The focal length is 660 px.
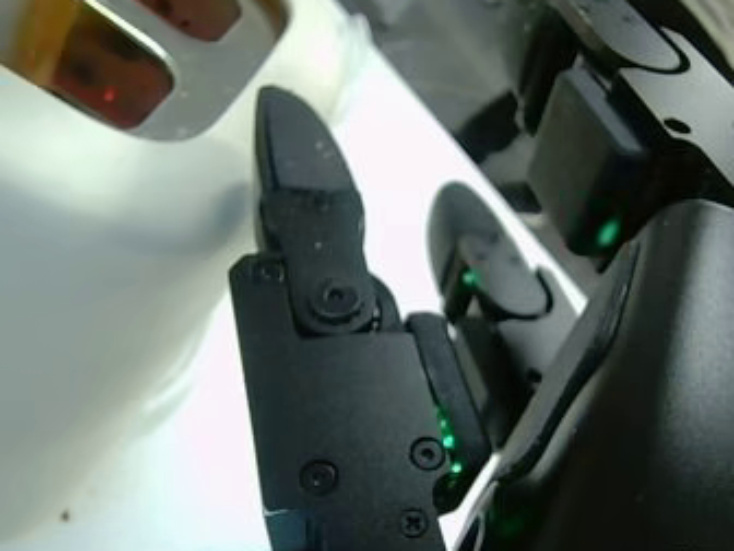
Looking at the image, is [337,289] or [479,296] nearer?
[337,289]

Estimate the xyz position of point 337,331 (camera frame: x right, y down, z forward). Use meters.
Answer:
(-0.004, 0.007, 0.084)

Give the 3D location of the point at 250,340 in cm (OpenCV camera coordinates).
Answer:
(-1.4, 0.8, 8.2)

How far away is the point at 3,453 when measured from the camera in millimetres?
165

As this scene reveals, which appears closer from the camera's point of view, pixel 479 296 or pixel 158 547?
pixel 479 296

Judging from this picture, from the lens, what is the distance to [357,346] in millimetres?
82

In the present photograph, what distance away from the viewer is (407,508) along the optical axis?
7.0 cm

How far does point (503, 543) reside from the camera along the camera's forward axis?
5.9 centimetres

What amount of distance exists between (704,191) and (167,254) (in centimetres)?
8.6

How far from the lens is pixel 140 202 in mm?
114

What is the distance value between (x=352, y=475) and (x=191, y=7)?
147 mm

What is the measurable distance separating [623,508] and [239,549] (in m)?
0.238

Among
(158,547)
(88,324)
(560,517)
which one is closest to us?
(560,517)

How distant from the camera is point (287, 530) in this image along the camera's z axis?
0.233 ft

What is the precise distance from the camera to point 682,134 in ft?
0.299

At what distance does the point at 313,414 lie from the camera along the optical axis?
0.076 metres

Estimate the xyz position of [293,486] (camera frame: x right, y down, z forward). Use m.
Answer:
(-0.008, 0.023, 0.072)

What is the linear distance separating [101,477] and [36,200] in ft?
0.558

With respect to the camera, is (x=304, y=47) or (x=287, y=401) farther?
(x=304, y=47)

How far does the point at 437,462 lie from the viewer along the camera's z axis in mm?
73

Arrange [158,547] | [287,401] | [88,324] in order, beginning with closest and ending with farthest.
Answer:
1. [287,401]
2. [88,324]
3. [158,547]

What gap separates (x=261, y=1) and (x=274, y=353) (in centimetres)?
12.8

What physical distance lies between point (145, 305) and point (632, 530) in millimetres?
102
